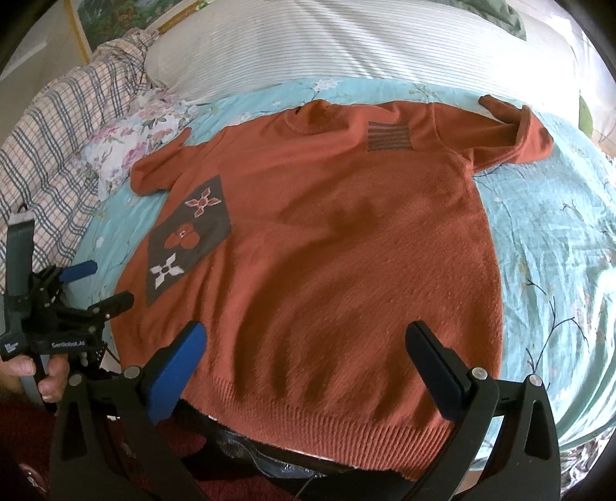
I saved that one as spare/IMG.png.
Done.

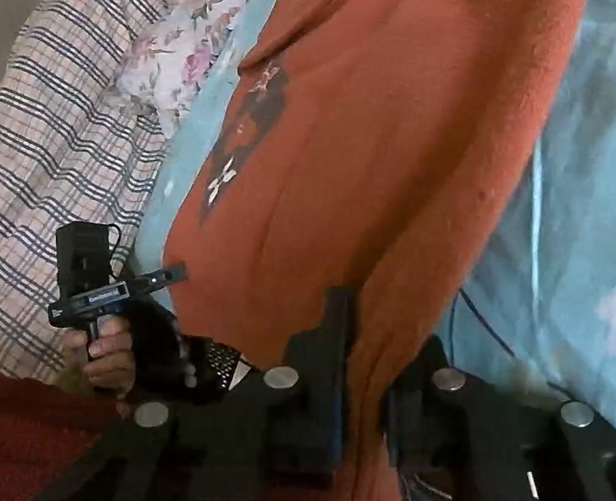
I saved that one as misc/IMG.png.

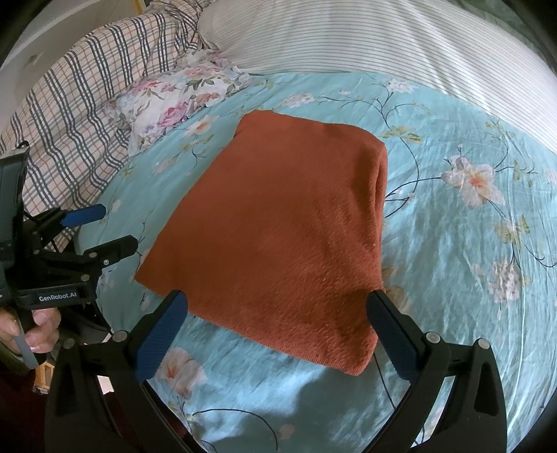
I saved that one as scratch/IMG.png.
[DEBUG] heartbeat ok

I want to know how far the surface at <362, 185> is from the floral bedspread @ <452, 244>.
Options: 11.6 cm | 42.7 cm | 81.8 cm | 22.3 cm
11.6 cm
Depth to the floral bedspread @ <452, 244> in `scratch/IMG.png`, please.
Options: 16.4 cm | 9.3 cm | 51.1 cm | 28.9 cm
16.4 cm
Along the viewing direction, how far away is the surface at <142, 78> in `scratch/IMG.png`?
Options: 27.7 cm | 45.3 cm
45.3 cm
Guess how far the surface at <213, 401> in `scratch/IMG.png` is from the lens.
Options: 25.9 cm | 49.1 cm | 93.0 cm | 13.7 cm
13.7 cm
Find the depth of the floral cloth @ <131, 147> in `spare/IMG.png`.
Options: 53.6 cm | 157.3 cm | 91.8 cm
53.6 cm
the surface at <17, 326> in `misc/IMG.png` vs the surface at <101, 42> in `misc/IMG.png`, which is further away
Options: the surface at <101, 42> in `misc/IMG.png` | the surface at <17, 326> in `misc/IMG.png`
the surface at <101, 42> in `misc/IMG.png`
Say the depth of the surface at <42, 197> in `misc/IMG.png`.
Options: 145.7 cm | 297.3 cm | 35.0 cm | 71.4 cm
71.4 cm
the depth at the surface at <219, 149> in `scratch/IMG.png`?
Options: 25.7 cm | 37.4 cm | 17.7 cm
37.4 cm
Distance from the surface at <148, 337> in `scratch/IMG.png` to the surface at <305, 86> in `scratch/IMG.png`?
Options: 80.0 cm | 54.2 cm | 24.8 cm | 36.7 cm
54.2 cm
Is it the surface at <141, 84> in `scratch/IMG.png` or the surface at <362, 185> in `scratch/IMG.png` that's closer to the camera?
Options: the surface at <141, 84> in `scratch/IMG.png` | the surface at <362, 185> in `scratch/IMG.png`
the surface at <362, 185> in `scratch/IMG.png`
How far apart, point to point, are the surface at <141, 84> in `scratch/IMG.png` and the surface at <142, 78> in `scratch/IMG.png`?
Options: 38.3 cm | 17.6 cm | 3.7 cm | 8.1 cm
3.7 cm
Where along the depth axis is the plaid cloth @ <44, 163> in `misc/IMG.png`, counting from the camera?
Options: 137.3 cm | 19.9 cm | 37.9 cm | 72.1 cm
72.1 cm
